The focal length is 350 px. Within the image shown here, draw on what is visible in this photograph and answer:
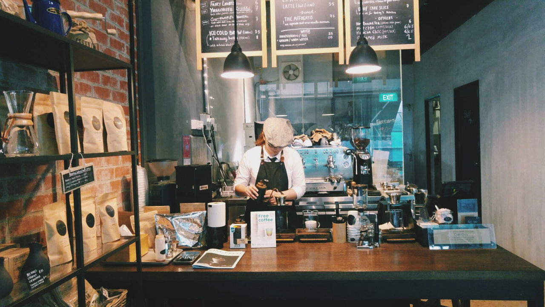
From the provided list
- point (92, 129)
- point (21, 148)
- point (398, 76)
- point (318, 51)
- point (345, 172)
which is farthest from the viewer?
point (398, 76)

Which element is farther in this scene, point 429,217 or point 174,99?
point 174,99

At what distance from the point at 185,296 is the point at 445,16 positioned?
644cm

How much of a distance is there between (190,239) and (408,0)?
116 inches

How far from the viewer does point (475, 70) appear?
4.97 metres

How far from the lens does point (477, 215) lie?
7.00 feet

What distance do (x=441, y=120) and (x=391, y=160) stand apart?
2.01m

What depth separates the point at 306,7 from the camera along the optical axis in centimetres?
339

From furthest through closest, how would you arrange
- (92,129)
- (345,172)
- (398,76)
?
(398,76) → (345,172) → (92,129)

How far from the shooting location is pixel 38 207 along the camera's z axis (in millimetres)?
1703

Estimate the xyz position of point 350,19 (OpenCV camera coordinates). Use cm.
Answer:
(75, -129, 337)

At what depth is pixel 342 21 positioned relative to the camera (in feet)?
10.9

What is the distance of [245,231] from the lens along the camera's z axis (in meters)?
2.15

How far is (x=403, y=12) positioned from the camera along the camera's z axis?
10.9ft

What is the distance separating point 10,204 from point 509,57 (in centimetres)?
478

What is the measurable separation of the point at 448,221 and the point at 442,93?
4.96 meters

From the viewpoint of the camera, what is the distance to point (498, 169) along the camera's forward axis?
436 centimetres

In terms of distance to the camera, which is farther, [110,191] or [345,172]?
[345,172]

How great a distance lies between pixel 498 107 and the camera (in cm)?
433

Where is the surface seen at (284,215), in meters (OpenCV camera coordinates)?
(0.08, 0.41, 2.33)

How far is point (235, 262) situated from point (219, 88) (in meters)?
3.42

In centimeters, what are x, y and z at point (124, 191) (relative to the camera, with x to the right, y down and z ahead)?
(-109, 28, 256)

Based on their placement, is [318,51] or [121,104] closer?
[121,104]
